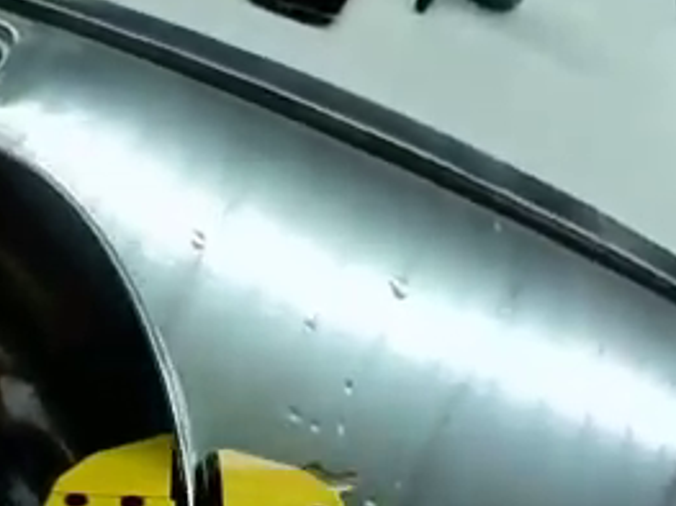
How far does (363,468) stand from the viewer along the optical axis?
0.704ft

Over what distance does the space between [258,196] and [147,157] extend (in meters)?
0.059

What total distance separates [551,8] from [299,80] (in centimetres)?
33.9

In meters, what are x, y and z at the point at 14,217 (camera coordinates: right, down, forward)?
(-0.092, -0.008, 0.135)

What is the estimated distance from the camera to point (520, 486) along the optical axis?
0.733ft

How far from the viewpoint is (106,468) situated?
0.089m

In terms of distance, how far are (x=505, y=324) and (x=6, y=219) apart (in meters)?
0.220

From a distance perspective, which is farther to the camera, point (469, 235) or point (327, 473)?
point (469, 235)

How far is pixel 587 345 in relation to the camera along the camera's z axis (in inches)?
10.35

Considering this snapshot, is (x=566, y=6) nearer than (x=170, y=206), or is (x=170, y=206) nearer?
(x=170, y=206)

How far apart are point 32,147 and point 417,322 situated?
0.211 meters

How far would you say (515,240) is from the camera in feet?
0.924

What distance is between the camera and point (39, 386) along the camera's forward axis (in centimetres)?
15.4

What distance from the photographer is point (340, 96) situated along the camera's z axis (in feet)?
0.954

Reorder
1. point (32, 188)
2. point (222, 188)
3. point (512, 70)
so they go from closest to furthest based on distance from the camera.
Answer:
point (32, 188), point (222, 188), point (512, 70)

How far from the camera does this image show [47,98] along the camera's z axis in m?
0.260

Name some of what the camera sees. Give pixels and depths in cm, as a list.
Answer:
- steel counter (440, 291): 25.8 cm
- white table (569, 34): 46.4 cm

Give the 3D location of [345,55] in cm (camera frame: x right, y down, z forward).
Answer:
(0.9, -14.3, 38.1)
